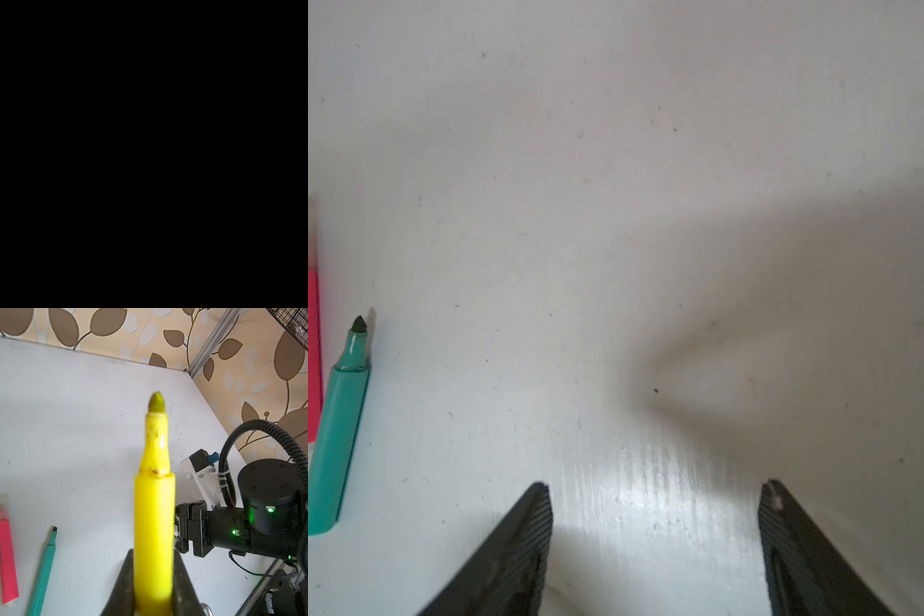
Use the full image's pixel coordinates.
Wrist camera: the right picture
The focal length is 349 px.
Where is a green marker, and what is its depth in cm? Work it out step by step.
Pixel: (334, 441)
Edges: (315, 535), (362, 317)
Apparent size = √((362 − 315)² + (535 − 317)²) = 223 px
Actual size ≈ 11.6 cm
Depth = focal length × actual size / apparent size = 349 × 11.6 / 223 = 18.2 cm
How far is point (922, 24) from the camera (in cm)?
9.2
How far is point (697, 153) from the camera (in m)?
0.115
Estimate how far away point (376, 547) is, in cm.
18.3
